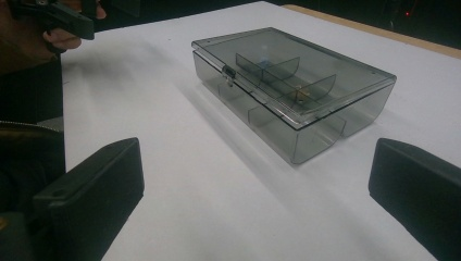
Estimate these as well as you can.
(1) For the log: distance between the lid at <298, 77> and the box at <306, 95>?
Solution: roughly 6.5 cm
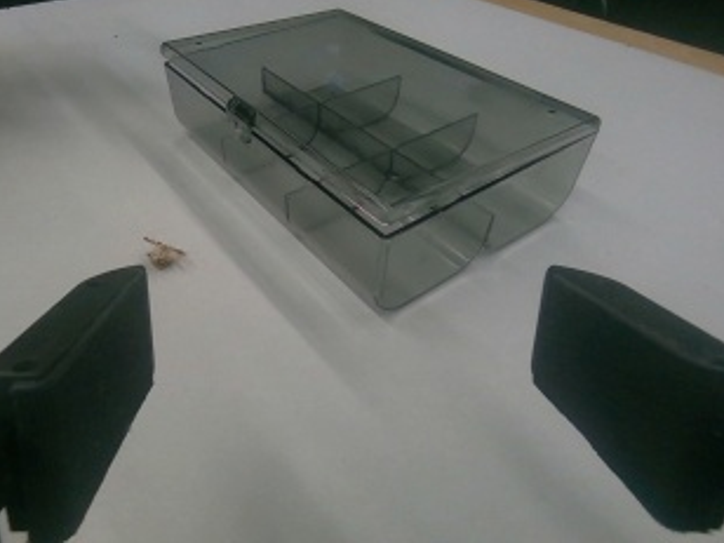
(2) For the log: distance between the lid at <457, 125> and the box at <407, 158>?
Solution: roughly 4.5 cm
